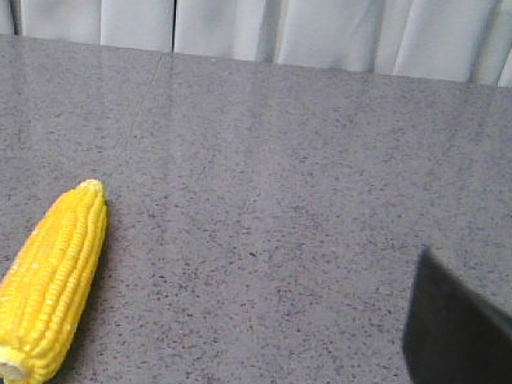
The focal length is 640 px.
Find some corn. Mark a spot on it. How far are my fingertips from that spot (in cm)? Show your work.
Where the fingertips would meet: at (198, 325), depth: about 11.7 cm
Corn: at (38, 301), depth: about 35.5 cm
Forward = object depth - fingertip depth = 35.5 - 11.7 = 23.8 cm
Right of the fingertips: about -8.3 cm
Down from the fingertips: about 5.2 cm
Total distance = sqrt(forward^2 + right^2 + down^2) = sqrt(23.8^2 + (-8.3)^2 + 5.2^2) = 25.7 cm
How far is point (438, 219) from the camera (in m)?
0.52
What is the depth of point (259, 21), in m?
0.75
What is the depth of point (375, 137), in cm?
63.2
